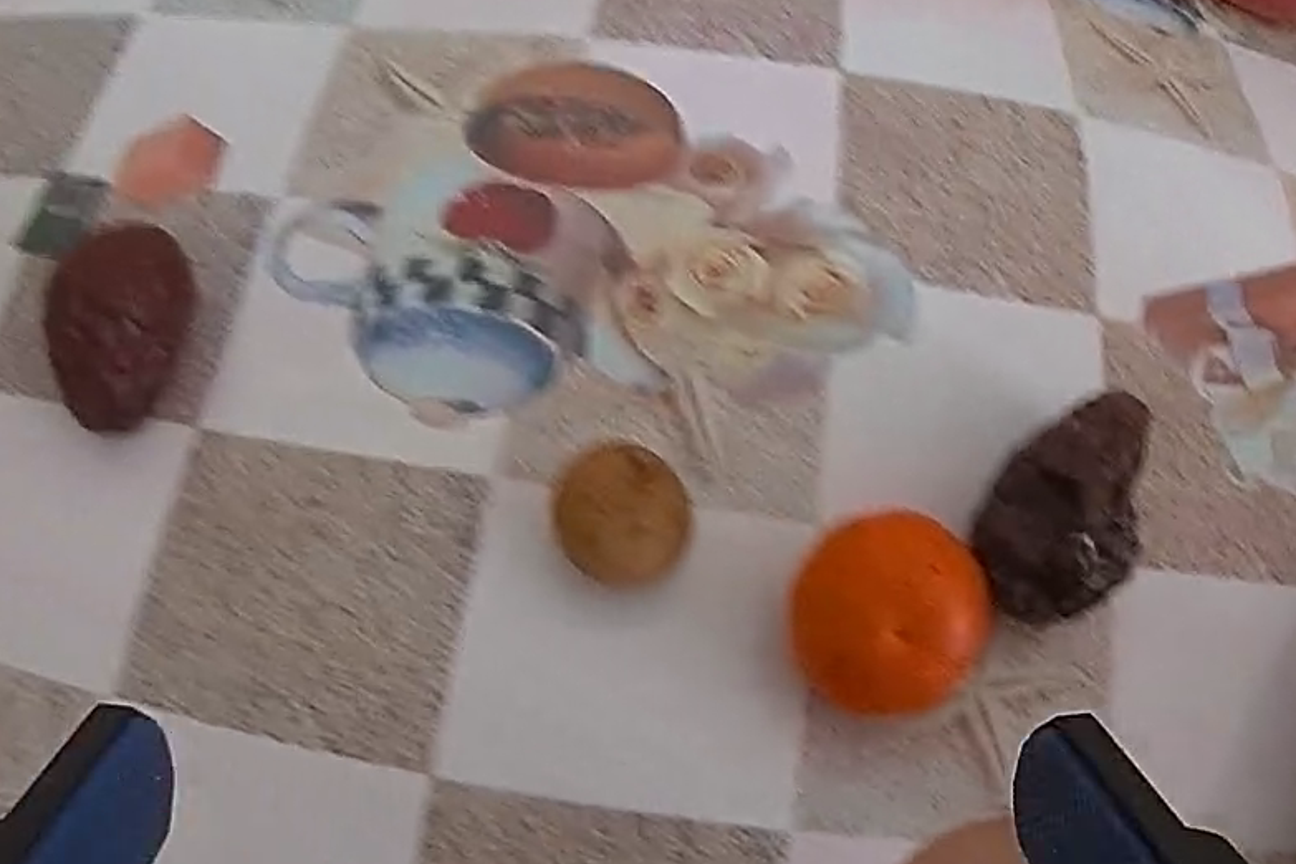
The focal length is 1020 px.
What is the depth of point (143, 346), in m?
0.198
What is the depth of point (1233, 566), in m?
0.196
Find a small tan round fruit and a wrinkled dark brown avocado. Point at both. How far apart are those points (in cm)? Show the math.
Small tan round fruit: at (621, 517), depth ≈ 18.1 cm
Wrinkled dark brown avocado: at (1060, 507), depth ≈ 16.9 cm
Gap in the image plane ≈ 7.9 cm
Depth gap = 18.1 - 16.9 = 1.2 cm
Straight-line distance = √(gap in the image plane² + depth gap²) = √(7.9² + 1.2²) = 8.0 cm
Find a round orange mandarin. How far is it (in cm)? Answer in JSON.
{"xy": [886, 609], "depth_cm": 16.5}
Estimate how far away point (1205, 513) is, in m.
0.202
